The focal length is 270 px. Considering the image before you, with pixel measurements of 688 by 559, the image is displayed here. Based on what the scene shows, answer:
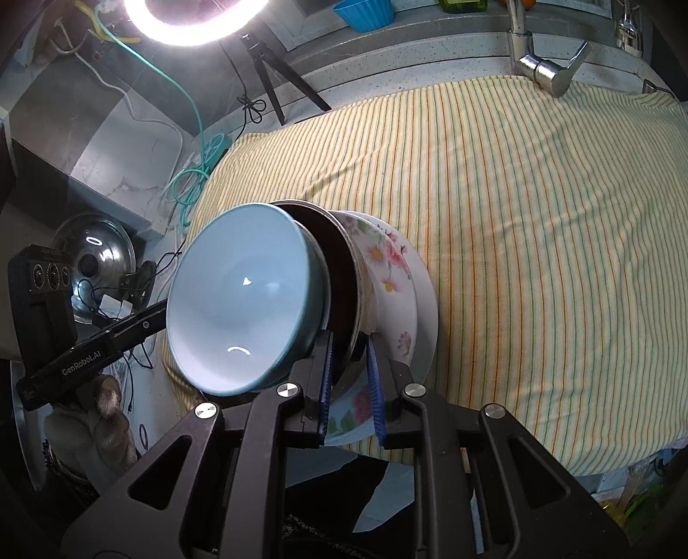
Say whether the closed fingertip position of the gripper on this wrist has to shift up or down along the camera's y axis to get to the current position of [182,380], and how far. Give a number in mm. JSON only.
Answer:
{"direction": "down", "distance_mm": 131}

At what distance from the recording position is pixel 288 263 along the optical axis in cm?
13.3

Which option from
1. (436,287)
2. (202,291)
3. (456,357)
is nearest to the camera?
(202,291)

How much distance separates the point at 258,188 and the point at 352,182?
0.523 feet

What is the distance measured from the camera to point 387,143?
0.900 feet

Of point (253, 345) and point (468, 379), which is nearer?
point (253, 345)

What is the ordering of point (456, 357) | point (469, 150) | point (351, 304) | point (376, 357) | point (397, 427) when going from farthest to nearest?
point (469, 150)
point (456, 357)
point (351, 304)
point (376, 357)
point (397, 427)

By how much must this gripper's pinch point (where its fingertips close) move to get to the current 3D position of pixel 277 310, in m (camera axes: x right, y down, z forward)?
(-0.037, -0.016, 0.006)

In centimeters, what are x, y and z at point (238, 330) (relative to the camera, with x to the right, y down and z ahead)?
(-6.1, 3.3, 14.0)

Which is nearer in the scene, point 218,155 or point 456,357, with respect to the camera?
point 456,357

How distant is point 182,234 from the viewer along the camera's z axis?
507mm

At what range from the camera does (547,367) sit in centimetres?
14.1

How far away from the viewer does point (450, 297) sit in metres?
0.19

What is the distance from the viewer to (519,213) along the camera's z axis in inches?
7.30

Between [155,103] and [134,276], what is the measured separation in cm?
47.9

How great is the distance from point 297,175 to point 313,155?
1.43 inches

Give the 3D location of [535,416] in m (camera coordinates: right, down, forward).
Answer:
(0.137, 0.104, 0.133)

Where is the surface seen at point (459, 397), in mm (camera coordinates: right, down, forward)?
(83, 92, 166)

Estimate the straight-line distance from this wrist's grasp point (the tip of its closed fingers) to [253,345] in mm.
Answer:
50

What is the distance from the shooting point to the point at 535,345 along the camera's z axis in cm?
15.0

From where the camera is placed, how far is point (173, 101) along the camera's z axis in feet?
1.56

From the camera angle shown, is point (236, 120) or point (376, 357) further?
point (236, 120)

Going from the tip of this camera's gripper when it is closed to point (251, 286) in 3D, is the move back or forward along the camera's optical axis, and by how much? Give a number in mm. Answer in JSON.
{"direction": "forward", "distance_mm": 20}

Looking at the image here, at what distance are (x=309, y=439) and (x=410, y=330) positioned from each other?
10.1 cm

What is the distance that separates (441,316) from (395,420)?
0.446 feet

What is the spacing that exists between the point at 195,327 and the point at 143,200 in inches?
23.43

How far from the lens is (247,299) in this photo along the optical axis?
14.8 cm
